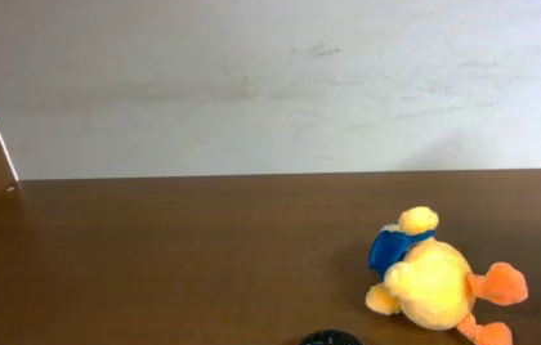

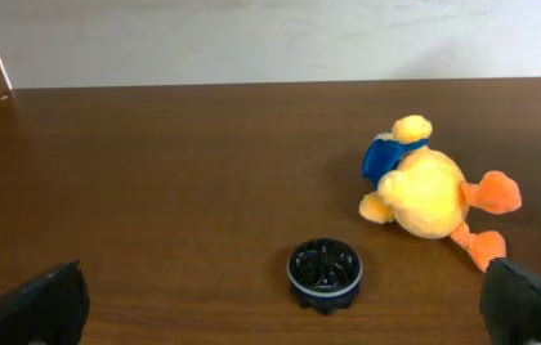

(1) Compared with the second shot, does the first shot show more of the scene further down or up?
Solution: up
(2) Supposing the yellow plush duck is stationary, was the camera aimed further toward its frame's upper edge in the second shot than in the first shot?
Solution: no
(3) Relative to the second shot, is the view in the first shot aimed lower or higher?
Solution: higher
